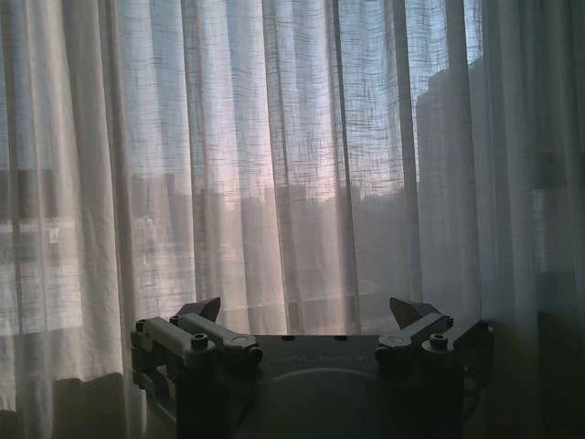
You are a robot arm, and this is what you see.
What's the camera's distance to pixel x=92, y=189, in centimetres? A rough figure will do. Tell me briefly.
The distance between the lens and pixel x=92, y=189 is 82 centimetres.
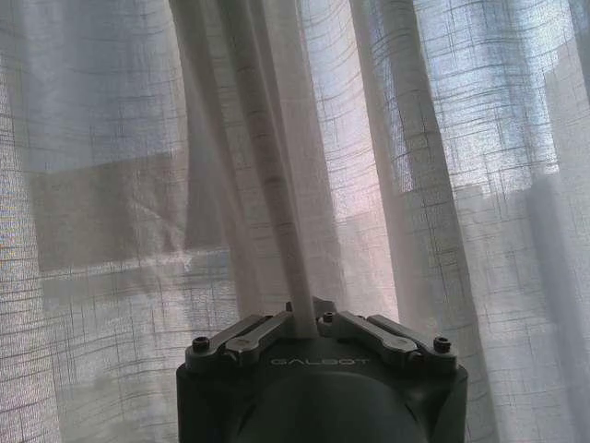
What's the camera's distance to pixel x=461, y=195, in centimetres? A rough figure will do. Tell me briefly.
The distance between the lens and pixel x=461, y=195 is 32 centimetres.
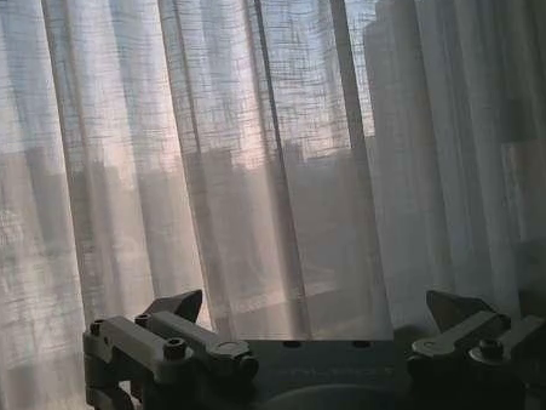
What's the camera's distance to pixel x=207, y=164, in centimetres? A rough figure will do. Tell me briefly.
The distance between the lens and pixel x=207, y=164 is 86 centimetres.
